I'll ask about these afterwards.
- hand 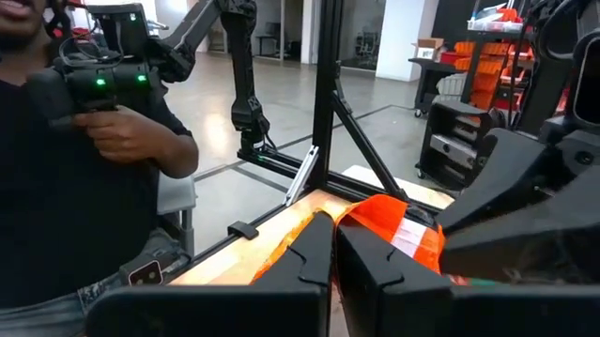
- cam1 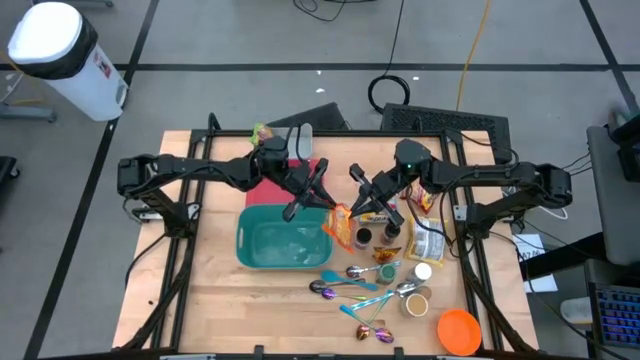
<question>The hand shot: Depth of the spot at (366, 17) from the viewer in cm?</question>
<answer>501.6</answer>
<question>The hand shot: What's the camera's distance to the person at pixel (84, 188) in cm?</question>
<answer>57.4</answer>
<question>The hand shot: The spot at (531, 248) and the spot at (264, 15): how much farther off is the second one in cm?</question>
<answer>529.2</answer>
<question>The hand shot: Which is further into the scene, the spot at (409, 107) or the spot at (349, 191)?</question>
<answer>spot at (409, 107)</answer>
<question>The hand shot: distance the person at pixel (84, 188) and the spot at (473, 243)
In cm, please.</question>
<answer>66.4</answer>
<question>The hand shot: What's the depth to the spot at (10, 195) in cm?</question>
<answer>50.2</answer>
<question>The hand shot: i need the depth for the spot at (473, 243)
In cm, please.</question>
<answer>11.3</answer>
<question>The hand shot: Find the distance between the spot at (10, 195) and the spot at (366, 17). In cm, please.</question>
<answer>542.8</answer>
